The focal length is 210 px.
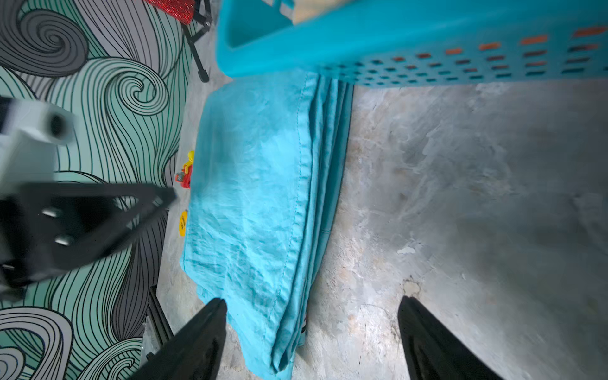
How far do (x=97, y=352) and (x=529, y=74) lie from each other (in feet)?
2.91

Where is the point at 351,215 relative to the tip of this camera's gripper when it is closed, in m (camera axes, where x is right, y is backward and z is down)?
(0.036, -0.067, -0.032)

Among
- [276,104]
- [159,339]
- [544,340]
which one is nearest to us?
[544,340]

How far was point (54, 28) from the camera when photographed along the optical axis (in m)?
0.44

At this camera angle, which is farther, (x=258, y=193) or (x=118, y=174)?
(x=118, y=174)

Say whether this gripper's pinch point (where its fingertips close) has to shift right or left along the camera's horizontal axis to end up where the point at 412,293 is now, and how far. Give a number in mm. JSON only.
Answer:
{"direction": "right", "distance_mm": 66}

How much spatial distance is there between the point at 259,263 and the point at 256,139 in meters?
0.11

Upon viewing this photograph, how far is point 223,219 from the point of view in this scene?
9.66 inches

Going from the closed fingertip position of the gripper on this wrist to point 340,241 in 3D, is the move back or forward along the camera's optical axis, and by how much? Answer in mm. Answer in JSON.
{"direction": "forward", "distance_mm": 72}

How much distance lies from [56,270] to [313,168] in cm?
21.3

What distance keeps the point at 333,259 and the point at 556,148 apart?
0.14 m

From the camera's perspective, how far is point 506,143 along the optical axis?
0.355ft

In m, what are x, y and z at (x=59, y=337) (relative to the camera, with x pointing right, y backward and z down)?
(-0.569, -0.494, 0.321)

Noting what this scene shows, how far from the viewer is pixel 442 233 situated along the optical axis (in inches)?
4.88

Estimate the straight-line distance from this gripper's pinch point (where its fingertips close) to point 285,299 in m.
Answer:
0.07

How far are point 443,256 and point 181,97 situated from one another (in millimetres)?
688

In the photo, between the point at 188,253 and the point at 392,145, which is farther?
the point at 188,253

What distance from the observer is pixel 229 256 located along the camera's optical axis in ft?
0.73

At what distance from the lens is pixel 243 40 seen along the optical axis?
0.382 ft

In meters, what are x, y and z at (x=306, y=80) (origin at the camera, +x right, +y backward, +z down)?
(0.002, -0.172, -0.081)

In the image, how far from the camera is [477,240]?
113mm

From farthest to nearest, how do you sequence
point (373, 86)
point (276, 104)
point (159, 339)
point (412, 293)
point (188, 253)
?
point (159, 339) → point (188, 253) → point (276, 104) → point (373, 86) → point (412, 293)

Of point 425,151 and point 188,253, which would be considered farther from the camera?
point 188,253

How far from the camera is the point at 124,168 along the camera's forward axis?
54.2 cm

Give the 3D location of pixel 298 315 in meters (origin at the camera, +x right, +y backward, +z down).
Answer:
(-0.004, -0.160, 0.089)

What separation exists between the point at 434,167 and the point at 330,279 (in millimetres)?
107

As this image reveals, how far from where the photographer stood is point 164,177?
23.67 inches
